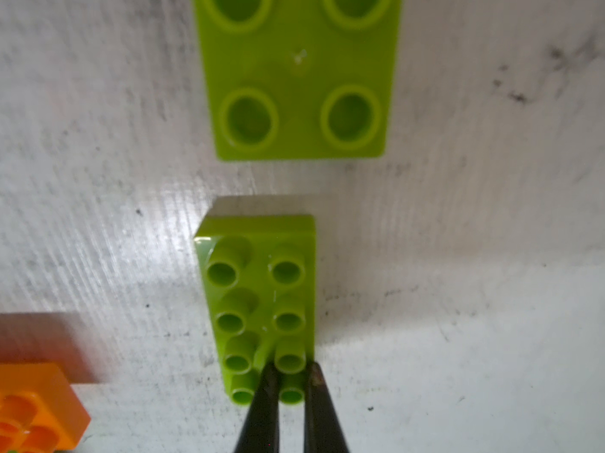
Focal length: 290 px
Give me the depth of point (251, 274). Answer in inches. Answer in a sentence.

In this image, the depth of point (251, 274) is roughly 3.1 in.

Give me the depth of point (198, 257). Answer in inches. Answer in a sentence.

In this image, the depth of point (198, 257) is roughly 3.0 in.

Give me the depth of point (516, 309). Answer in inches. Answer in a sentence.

In this image, the depth of point (516, 309) is roughly 4.4 in.

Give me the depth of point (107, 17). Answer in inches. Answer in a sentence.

In this image, the depth of point (107, 17) is roughly 2.3 in.

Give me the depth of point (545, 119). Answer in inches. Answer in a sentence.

In this image, the depth of point (545, 119) is roughly 3.1 in.

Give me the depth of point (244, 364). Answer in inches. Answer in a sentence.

In this image, the depth of point (244, 364) is roughly 3.6 in.

